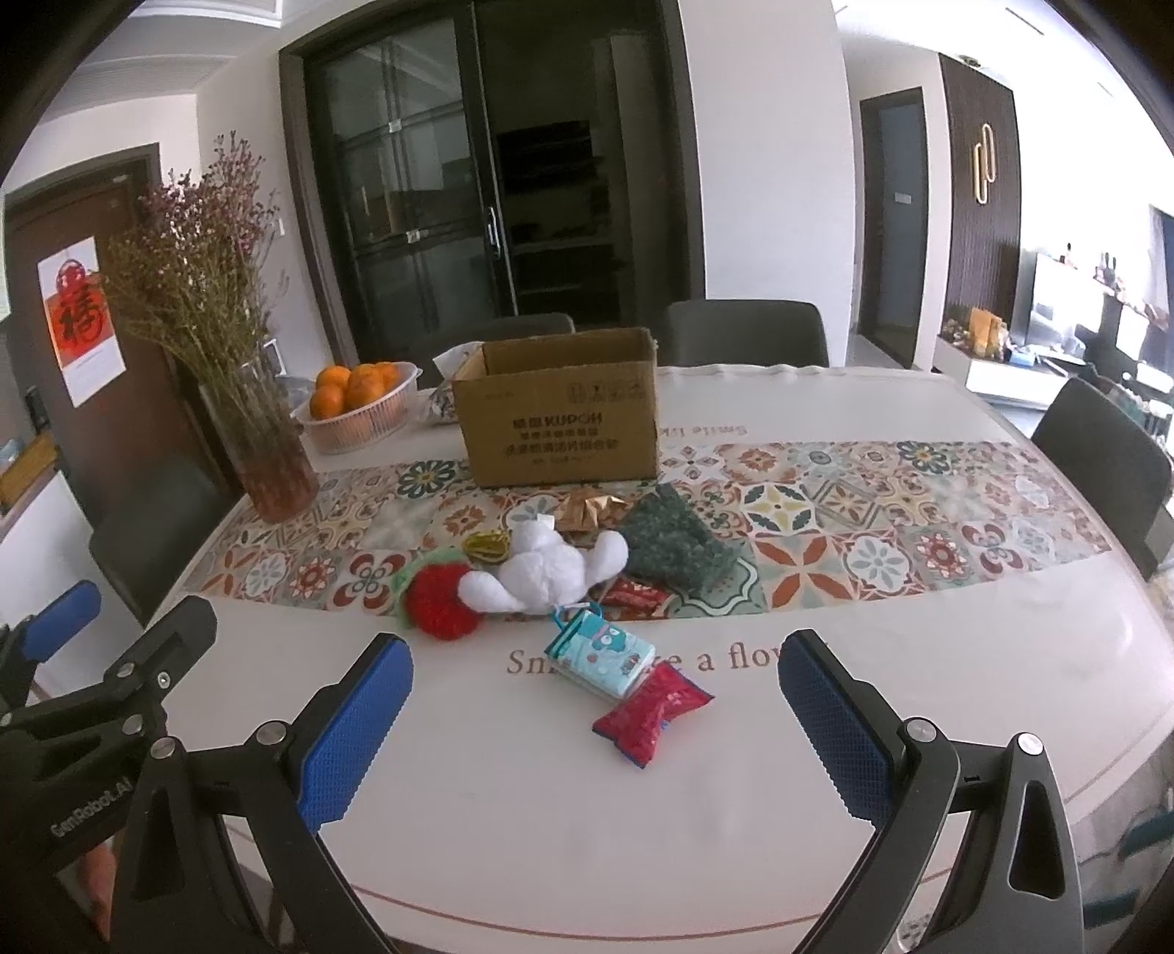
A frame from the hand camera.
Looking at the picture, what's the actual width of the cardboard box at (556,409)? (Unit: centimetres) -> Around 22.7 cm.
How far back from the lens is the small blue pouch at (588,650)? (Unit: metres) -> Around 0.335 m.
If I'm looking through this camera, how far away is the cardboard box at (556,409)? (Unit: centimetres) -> Around 49.6 cm.
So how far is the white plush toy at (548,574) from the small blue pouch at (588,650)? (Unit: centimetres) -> Around 7.6 cm.
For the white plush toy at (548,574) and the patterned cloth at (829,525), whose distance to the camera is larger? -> The patterned cloth.
